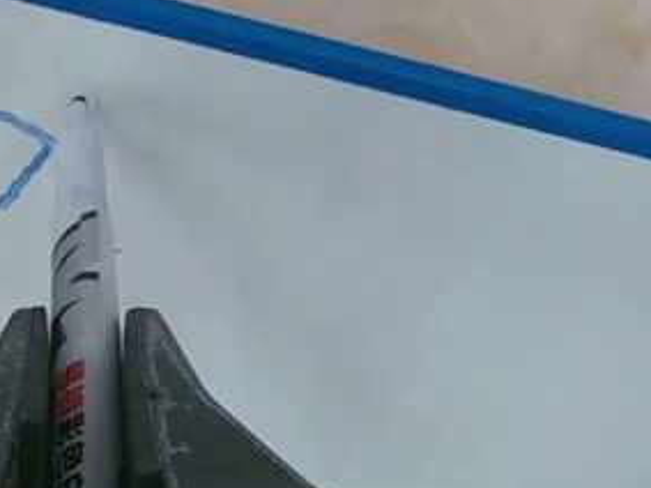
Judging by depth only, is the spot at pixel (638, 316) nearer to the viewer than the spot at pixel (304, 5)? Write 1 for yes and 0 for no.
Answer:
1
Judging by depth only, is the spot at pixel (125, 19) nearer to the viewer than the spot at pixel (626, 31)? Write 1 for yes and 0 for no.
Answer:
1
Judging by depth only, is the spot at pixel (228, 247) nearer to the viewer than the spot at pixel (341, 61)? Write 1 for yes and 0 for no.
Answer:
0
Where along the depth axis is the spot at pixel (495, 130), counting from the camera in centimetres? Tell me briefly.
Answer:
Roughly 18.7 cm from the viewpoint.
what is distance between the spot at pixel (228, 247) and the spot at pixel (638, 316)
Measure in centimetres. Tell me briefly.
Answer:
Around 8.4 cm, point to point.
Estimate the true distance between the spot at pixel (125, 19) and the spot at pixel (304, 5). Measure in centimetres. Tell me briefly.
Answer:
Straight line: 20.4 cm.
